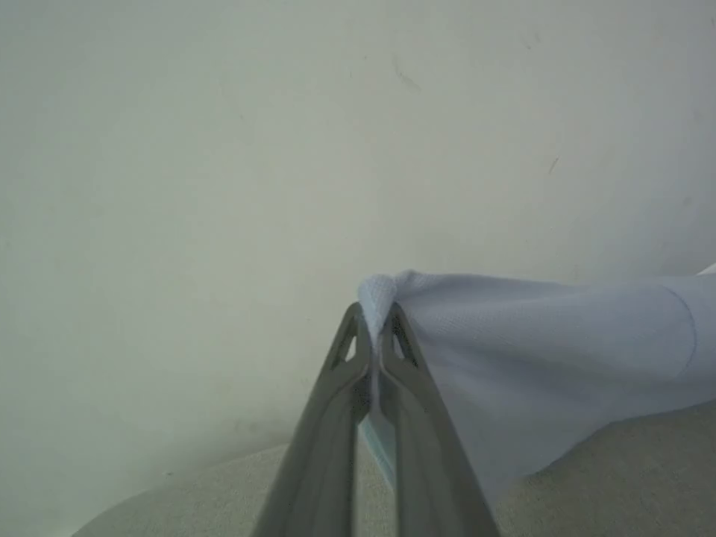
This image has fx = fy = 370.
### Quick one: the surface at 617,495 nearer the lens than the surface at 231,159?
yes

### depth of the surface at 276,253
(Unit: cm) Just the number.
34.6

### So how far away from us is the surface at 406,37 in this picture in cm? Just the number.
25.7

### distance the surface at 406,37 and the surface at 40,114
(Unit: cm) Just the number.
27.4

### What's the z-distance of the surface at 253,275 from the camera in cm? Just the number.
35.8

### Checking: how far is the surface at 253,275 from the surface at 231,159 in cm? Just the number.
11.1

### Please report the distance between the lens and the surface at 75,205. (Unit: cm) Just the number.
31.3

